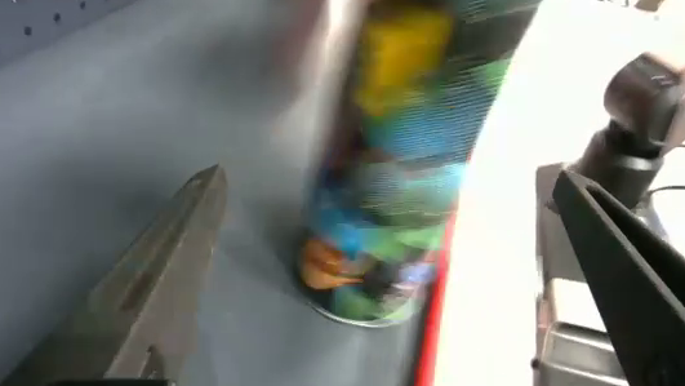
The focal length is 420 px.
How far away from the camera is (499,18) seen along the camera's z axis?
105 millimetres

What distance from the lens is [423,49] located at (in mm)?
113

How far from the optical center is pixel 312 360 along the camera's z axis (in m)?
0.17

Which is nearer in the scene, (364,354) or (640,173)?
(364,354)

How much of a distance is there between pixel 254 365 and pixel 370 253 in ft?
0.21

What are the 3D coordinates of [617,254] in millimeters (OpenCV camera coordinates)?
(64, 14, 95)

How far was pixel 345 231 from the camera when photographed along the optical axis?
0.16 metres

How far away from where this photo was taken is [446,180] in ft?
0.46

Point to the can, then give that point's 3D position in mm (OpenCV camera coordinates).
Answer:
(388, 155), at (15, -12, 134)

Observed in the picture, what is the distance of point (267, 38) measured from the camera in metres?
0.38

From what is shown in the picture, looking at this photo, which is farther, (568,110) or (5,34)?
(568,110)

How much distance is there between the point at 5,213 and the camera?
0.660 feet

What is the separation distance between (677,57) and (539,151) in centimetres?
22.9

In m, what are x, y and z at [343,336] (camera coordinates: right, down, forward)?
(0.000, 0.062, 0.182)

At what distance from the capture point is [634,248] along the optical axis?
93mm

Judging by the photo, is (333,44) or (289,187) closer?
(289,187)

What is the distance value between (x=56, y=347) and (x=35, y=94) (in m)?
0.24

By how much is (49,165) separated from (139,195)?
4.9 cm
